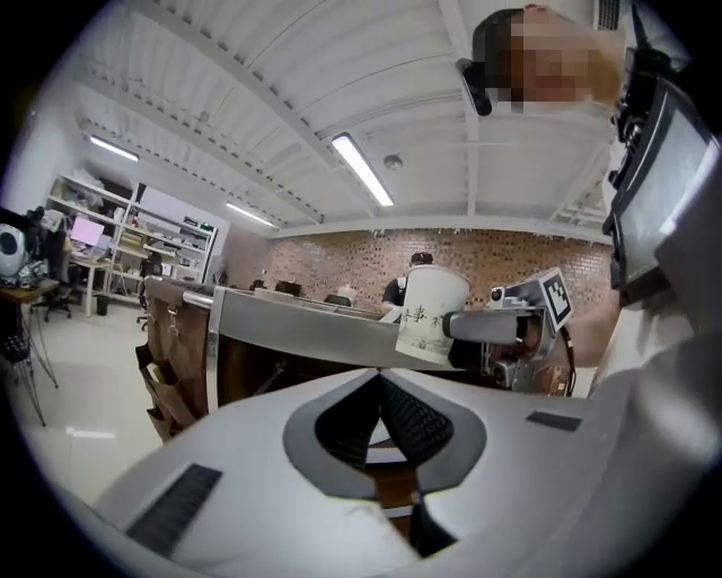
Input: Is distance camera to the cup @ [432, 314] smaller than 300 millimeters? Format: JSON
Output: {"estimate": true}
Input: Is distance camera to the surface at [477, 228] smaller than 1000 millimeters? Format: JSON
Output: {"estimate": false}
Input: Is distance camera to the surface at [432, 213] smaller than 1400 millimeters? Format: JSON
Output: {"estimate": false}
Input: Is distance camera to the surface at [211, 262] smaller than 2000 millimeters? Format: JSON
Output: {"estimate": false}
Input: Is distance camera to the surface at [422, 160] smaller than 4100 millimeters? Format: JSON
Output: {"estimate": true}
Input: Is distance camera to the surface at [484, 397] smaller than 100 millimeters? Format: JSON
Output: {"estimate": true}
